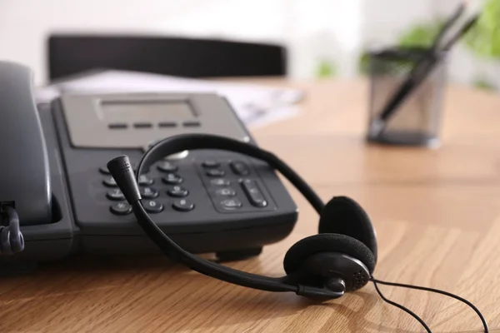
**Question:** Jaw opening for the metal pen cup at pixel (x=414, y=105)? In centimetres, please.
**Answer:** 7.4 centimetres

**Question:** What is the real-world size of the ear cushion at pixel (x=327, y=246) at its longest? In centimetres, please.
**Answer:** 5.2 centimetres

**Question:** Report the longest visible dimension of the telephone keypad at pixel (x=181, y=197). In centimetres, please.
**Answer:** 10.8 centimetres

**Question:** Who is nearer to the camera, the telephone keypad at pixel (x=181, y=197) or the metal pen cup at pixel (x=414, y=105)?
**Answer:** the telephone keypad

